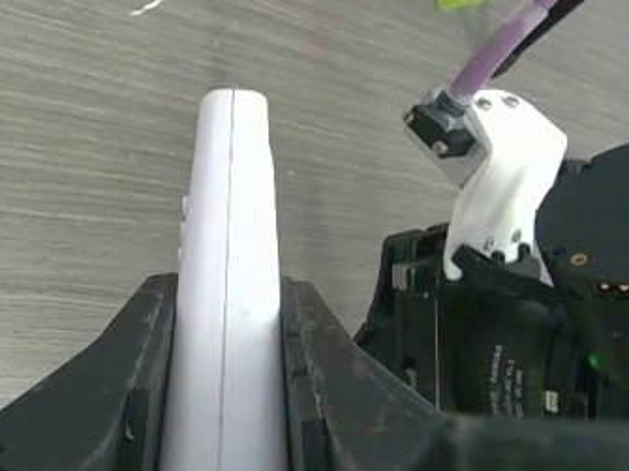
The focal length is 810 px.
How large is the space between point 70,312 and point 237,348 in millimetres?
244

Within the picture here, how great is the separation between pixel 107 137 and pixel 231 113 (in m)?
0.202

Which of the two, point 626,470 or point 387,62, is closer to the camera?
point 626,470

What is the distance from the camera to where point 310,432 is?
0.085m

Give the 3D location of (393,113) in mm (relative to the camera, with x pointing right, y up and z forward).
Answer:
(47, 75, 502)

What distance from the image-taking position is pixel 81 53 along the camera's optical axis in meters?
0.362

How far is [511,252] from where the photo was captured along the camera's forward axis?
313mm

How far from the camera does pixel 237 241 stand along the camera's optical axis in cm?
13.4

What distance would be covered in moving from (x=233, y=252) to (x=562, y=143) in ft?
0.712

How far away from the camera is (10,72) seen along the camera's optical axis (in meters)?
0.336

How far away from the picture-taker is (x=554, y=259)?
22.6 centimetres

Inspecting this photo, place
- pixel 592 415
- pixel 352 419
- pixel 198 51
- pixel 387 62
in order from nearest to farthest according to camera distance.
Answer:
pixel 352 419 → pixel 592 415 → pixel 198 51 → pixel 387 62

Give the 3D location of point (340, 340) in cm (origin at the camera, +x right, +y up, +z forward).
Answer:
(0.3, -1.4, 11.2)

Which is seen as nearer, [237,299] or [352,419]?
[352,419]

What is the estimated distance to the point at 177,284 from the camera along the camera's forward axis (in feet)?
0.455

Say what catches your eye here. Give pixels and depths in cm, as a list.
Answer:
- white remote (231, 177): 15.3 cm

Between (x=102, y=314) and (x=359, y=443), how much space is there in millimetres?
289

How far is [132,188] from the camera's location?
1.208 feet
